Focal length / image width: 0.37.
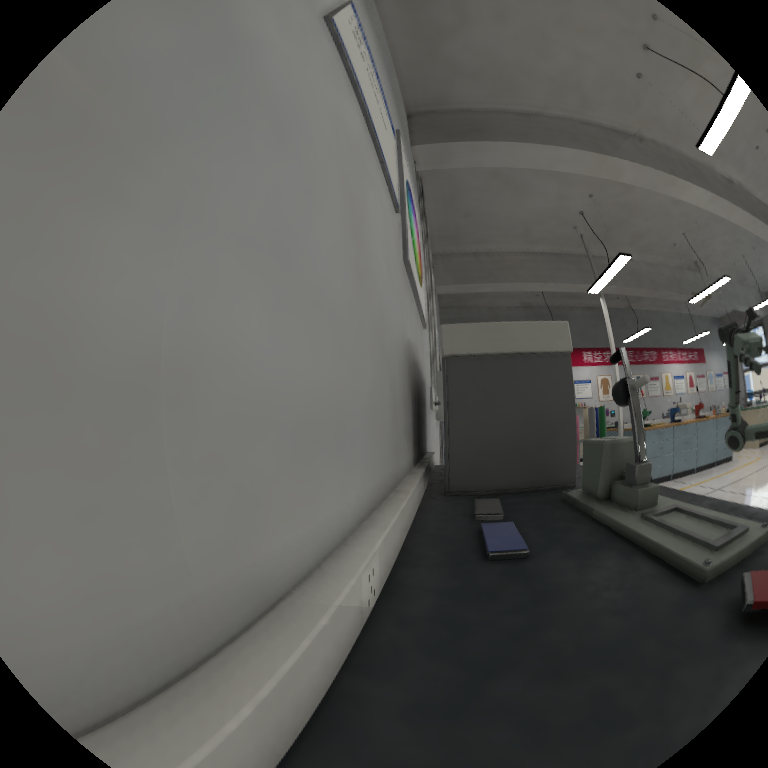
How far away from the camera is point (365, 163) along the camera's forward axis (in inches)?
16.87

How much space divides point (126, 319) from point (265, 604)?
0.182 metres

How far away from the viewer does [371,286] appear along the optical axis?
0.447m

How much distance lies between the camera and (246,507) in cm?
14.1

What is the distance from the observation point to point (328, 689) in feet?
0.376

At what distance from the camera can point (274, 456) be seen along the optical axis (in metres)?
0.176

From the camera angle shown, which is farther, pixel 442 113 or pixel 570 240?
pixel 570 240

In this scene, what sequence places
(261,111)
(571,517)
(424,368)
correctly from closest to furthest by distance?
(261,111) → (571,517) → (424,368)

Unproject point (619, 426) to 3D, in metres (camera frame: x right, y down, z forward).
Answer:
(3.671, 0.663, 3.323)

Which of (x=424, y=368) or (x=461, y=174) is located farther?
(x=461, y=174)

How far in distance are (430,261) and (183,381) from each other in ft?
10.507

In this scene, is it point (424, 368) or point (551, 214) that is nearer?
point (424, 368)

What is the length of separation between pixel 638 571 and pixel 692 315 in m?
12.447

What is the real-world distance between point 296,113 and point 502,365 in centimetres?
75.2

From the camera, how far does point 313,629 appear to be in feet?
0.403

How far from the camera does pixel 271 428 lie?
17.5 centimetres

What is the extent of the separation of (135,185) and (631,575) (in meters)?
0.521

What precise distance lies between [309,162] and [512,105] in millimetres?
3603

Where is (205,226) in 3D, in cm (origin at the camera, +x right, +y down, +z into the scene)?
(-9.3, -8.2, 11.2)

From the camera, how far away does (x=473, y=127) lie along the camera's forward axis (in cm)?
195.6

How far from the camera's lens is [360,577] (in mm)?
206

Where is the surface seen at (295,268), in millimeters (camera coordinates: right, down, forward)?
(-72, -93, 209)

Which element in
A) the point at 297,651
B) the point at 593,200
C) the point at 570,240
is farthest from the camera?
the point at 570,240
